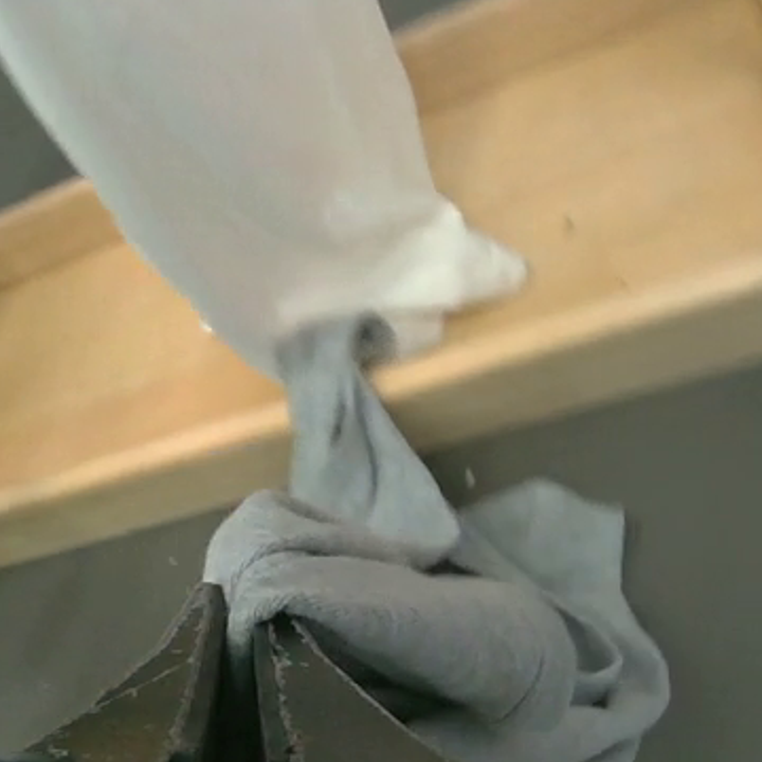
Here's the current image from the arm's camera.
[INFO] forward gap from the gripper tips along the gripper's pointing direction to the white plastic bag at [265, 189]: 23.4 centimetres
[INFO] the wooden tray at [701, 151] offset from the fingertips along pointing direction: 29.8 centimetres
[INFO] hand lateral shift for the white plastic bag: 0.6 centimetres right
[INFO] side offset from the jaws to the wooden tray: 21.6 centimetres right
